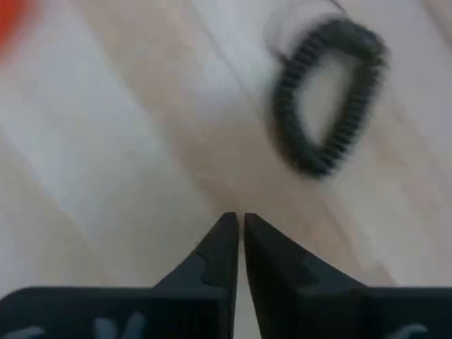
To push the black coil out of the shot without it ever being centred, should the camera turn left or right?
left
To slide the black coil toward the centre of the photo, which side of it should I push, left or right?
right
